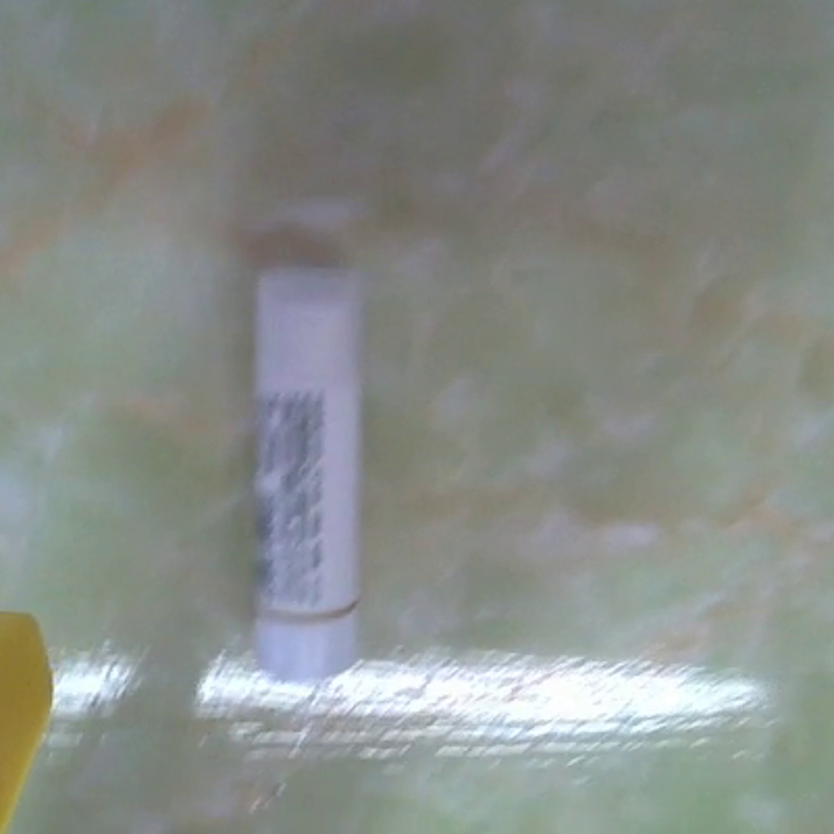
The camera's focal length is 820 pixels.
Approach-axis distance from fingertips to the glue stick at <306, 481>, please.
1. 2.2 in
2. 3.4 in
2. 3.4 in
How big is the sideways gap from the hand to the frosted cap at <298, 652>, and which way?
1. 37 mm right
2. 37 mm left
2. 37 mm left
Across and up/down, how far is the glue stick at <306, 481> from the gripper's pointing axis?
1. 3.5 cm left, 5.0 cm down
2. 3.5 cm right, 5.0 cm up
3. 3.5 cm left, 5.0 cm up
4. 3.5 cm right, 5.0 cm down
1. 3.5 cm left, 5.0 cm down
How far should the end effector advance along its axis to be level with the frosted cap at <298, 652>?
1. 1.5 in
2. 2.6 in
2. 2.6 in
